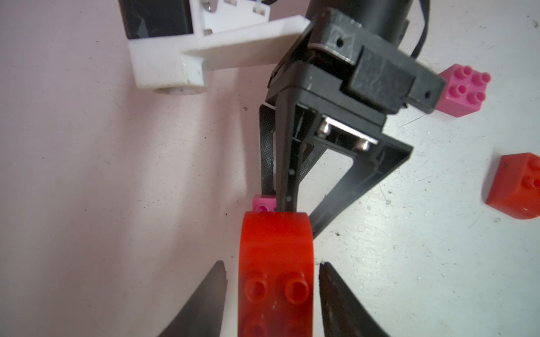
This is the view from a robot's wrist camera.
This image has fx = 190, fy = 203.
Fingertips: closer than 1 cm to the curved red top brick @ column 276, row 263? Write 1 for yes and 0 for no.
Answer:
0
